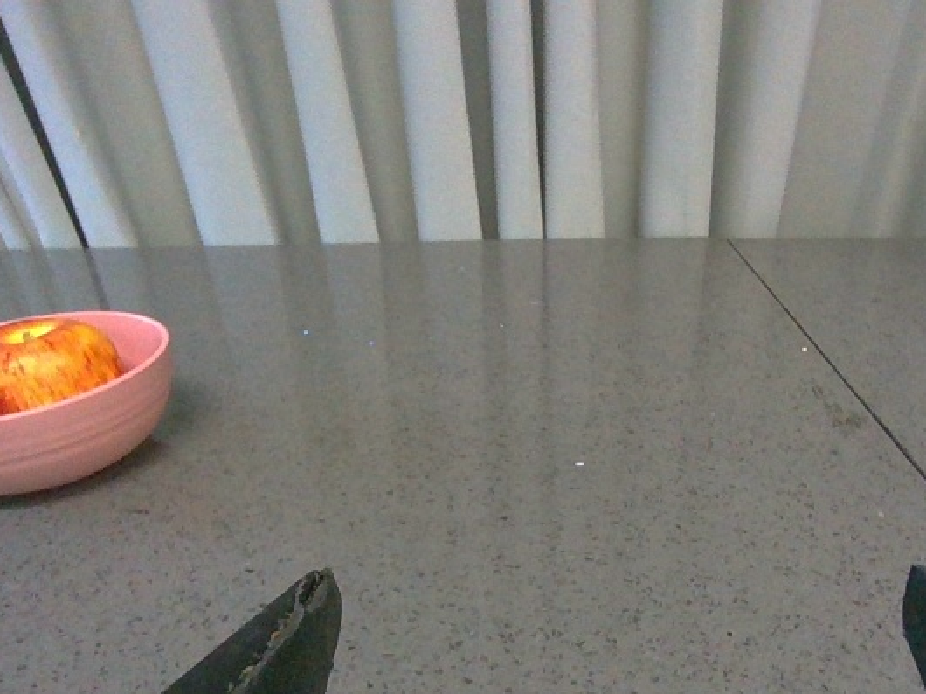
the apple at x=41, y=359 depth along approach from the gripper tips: 0.22 metres
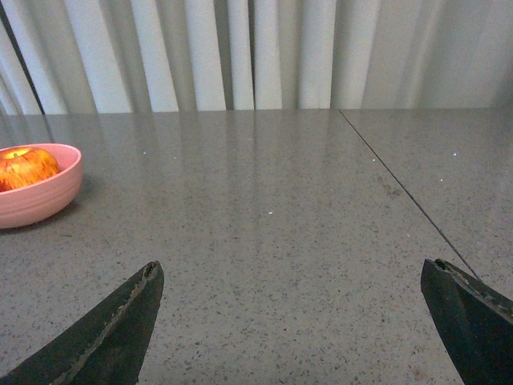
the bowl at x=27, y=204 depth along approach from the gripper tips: 0.17 metres
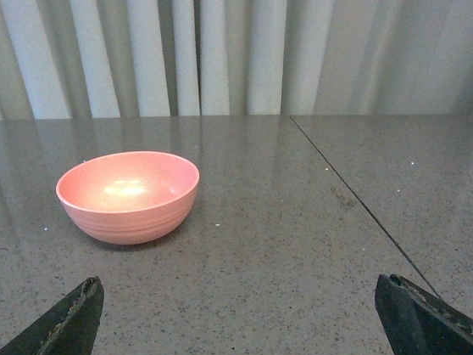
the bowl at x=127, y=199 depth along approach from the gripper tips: 0.26 metres
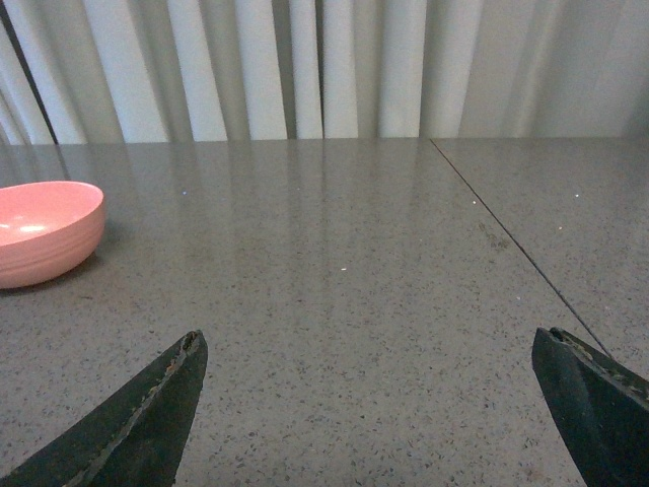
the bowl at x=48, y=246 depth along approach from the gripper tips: 0.18 metres
